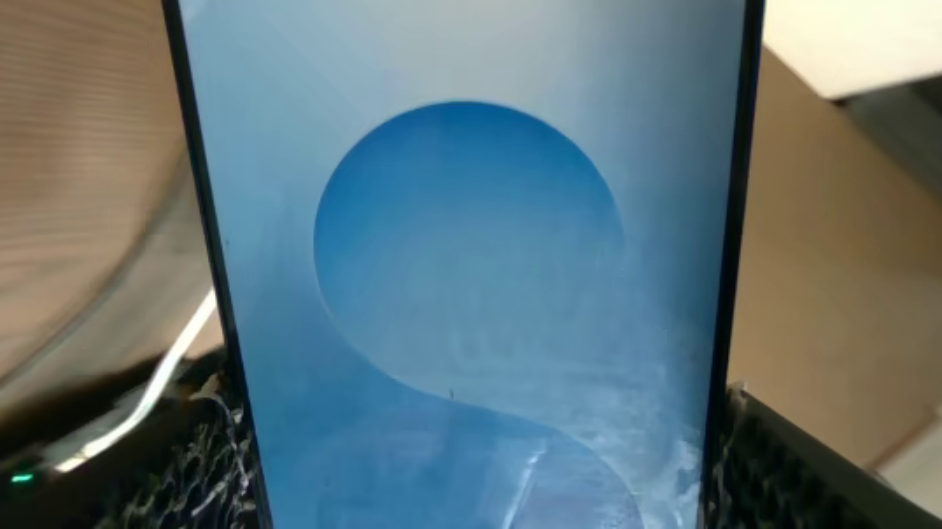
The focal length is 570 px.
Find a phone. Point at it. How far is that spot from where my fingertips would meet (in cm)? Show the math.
Where the fingertips would meet: pixel (480, 415), depth ≈ 9.5 cm
Phone: pixel (468, 63), depth ≈ 7.3 cm
Forward = object depth - fingertip depth = 7.3 - 9.5 = -2.2 cm
Right of the fingertips ≈ -0.1 cm
Down from the fingertips ≈ -5.3 cm
Straight-line distance = √(forward² + right² + down²) = √((-2.2)² + (-0.1)² + (-5.3)²) = 5.7 cm
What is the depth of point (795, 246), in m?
0.801
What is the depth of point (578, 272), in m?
0.082
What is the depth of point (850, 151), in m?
0.786
